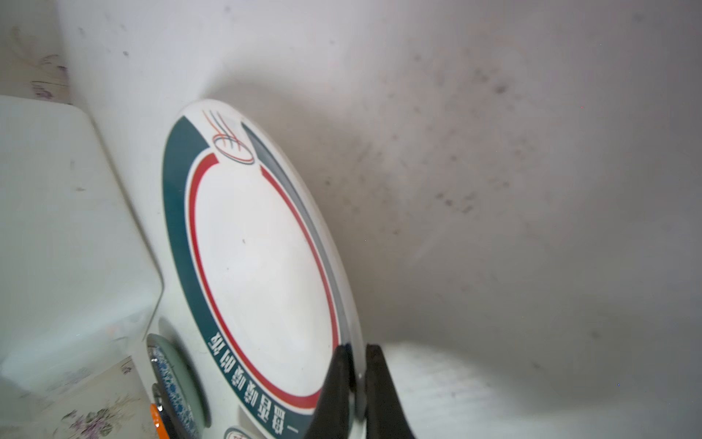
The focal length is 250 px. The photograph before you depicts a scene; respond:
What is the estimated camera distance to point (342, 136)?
0.297 feet

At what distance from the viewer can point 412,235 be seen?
0.279 feet

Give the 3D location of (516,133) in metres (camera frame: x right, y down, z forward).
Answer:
(0.041, -0.020, 0.061)

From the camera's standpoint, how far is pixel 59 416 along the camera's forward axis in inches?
24.10

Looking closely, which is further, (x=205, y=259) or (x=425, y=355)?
(x=205, y=259)

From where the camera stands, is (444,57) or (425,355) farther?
(425,355)

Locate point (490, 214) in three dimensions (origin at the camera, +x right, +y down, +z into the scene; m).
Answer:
(0.039, -0.001, 0.069)

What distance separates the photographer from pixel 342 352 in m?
0.087

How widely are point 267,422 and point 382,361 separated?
0.425 ft

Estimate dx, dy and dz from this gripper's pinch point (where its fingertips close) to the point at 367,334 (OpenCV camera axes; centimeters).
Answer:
(0.6, -0.2, 1.6)

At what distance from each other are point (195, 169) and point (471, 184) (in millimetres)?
150

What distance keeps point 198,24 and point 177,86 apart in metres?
0.049

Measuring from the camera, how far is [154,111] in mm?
192

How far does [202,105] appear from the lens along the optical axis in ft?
0.375

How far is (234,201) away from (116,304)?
23.2 centimetres

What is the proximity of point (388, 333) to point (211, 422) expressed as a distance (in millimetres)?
351

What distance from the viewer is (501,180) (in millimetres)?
66

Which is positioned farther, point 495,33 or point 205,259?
point 205,259

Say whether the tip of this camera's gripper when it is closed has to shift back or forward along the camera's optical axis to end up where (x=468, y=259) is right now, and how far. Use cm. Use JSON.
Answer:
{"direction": "back", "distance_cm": 1.9}

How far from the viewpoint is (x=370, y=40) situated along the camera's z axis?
0.077m

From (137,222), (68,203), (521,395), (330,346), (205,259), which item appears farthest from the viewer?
(137,222)

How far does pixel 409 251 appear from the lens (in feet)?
0.286

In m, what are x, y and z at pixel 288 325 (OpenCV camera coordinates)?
(-0.036, 0.056, 0.138)

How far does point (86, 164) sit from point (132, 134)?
10.7cm

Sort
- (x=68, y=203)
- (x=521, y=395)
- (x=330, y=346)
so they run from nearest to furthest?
(x=521, y=395) < (x=330, y=346) < (x=68, y=203)

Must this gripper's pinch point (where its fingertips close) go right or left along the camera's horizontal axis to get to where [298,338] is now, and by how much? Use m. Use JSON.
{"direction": "left", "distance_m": 0.030}

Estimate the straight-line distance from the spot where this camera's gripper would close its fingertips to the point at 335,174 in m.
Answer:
0.067
